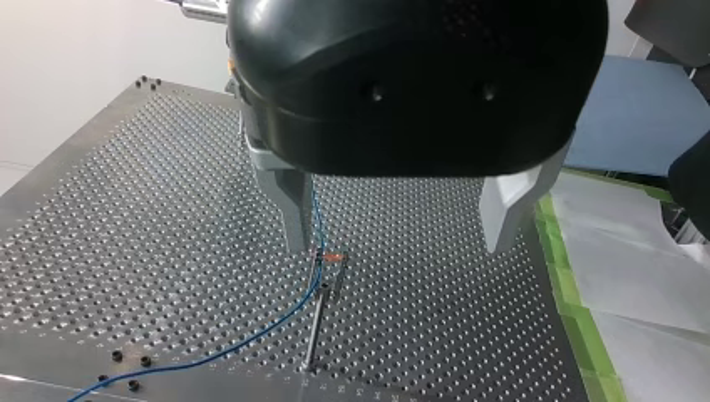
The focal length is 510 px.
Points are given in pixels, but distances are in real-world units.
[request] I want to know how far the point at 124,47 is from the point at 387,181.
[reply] ~1041mm.
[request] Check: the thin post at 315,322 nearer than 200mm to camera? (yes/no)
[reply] No.
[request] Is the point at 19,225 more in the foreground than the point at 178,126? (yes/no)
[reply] Yes.
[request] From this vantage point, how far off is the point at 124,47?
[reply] ~1502mm.
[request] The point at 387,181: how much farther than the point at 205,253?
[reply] ~234mm.
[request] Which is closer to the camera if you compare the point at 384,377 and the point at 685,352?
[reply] The point at 384,377.
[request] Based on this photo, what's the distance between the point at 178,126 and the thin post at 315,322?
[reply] ~565mm.
